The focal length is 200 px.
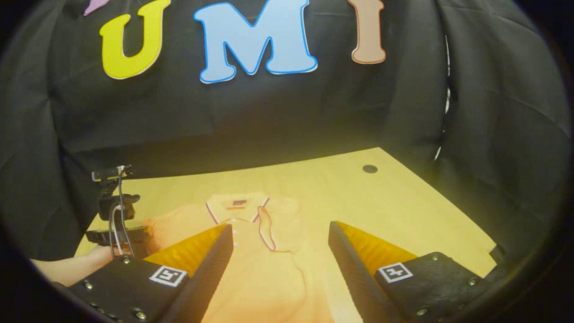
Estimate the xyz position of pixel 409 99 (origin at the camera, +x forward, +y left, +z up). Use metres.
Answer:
(0.612, -0.472, 0.254)

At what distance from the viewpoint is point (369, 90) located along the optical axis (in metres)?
0.606

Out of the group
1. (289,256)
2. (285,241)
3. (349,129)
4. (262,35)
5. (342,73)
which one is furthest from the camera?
(349,129)

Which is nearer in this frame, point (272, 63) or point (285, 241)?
point (285, 241)

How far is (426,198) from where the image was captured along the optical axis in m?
0.456

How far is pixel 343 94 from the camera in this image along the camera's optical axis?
0.598m

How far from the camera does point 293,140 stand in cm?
66.1

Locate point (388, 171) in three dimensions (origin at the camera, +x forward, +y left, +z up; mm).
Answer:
(608, -348, -46)

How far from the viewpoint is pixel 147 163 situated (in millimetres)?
590

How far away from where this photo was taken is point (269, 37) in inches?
17.85

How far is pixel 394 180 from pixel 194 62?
2.427 ft

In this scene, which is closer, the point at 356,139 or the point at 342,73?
the point at 342,73

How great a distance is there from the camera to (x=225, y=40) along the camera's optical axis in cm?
44.1

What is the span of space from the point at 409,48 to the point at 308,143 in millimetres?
580

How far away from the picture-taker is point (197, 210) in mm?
480

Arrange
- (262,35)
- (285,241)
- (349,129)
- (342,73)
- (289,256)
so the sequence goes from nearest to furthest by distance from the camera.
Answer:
(289,256) < (285,241) < (262,35) < (342,73) < (349,129)

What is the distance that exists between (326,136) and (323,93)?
173 mm

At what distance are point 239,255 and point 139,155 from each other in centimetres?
53.8

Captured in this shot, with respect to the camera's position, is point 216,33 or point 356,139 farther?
point 356,139

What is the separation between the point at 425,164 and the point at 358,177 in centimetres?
42.2

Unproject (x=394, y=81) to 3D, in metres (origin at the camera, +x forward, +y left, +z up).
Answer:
(0.595, -0.405, 0.323)

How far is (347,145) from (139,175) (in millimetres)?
826

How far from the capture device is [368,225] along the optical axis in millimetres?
420
